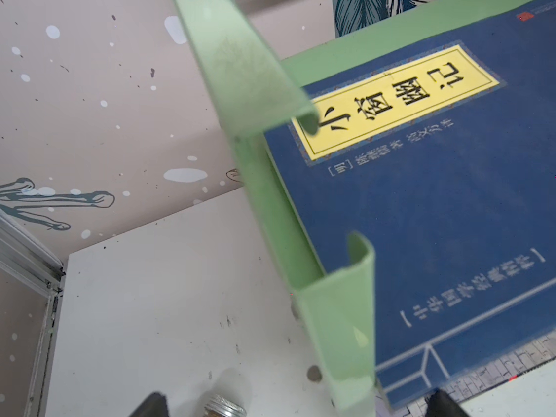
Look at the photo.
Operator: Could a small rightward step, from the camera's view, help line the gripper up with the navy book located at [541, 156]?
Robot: Yes.
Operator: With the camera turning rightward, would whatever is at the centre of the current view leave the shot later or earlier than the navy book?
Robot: Earlier.
